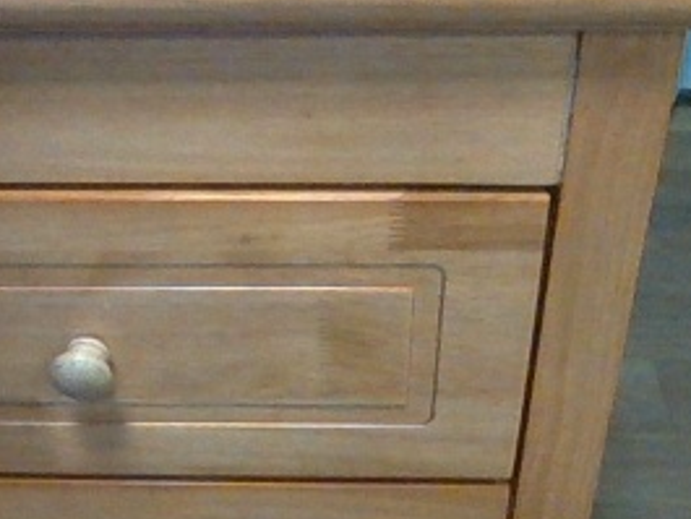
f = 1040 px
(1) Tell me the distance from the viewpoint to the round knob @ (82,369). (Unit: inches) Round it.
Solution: 16 inches.
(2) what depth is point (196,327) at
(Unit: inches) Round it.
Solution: It's about 17 inches away.
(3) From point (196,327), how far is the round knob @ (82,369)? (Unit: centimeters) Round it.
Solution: Straight line: 5 centimeters.
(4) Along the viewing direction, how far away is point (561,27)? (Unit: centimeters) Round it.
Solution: Roughly 36 centimeters from the viewpoint.
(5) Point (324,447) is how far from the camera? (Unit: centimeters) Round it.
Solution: That's 46 centimeters.
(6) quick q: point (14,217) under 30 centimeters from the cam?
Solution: No.
